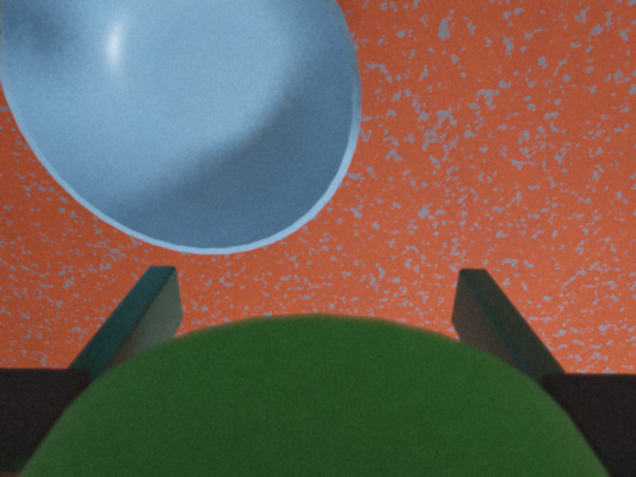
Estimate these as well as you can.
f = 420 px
<question>Is the bowl at pixel <186, 111> out past 20 in from the camera? Write 1 for yes and 0 for no.</question>
<answer>0</answer>
<question>I'd like the distance from the camera to the spot at pixel <634, 62>. Give it in inches. A rough figure will do.</question>
<answer>7 in</answer>
<question>Work out how far the spot at pixel <430, 214> is from the camera's viewpoint. Give it in inches. A rough figure will do.</question>
<answer>9 in</answer>
<question>which one closer to camera, the spot at pixel <240, 178> or the spot at pixel <443, 32>?</question>
<answer>The spot at pixel <443, 32></answer>
